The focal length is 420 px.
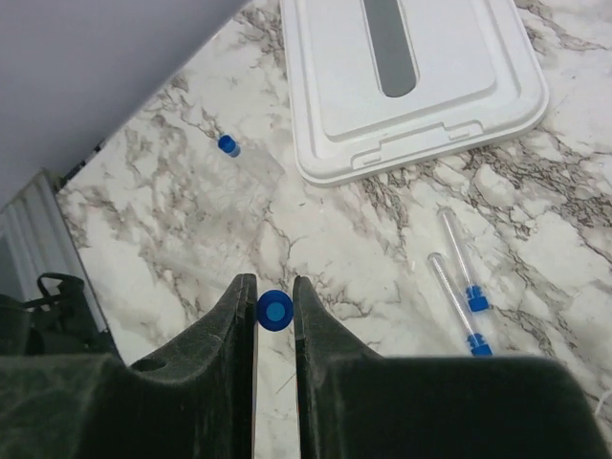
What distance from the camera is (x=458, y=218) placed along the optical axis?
0.33m

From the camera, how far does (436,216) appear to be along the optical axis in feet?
1.12

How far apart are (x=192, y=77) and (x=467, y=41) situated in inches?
12.49

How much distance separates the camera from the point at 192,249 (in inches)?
16.68

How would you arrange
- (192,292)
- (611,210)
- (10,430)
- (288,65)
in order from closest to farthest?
(10,430) → (611,210) → (192,292) → (288,65)

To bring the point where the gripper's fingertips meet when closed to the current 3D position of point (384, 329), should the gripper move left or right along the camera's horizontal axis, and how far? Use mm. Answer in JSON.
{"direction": "right", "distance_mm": 72}

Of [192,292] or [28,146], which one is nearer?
[192,292]

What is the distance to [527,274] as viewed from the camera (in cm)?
30.2

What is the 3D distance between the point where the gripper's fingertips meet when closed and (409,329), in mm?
201

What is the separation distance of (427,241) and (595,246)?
0.11 m

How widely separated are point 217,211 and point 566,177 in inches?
12.11

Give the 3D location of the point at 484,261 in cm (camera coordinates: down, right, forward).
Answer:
(2.4, 13.4, 31.6)

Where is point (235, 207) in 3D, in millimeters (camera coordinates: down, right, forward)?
(-22, -72, 420)

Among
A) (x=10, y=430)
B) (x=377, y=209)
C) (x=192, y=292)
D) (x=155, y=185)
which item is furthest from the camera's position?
(x=155, y=185)

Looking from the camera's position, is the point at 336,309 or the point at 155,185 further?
the point at 155,185

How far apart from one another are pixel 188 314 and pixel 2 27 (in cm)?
36.8

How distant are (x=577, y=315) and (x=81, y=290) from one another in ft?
1.54

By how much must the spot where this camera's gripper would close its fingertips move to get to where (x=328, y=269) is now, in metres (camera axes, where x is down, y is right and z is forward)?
(0.014, 0.030, 0.212)

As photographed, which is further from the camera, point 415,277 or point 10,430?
point 415,277

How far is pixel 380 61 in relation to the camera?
39.3cm

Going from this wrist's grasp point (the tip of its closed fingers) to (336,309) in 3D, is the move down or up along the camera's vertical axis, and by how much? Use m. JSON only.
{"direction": "down", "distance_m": 0.047}

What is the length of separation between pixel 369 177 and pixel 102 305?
318mm

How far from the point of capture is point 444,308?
316 mm

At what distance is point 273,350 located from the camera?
1.165 ft

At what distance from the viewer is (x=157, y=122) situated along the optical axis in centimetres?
50.9

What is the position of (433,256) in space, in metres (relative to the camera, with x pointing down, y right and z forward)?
(0.021, 0.098, 0.323)

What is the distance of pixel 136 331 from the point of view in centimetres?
41.8
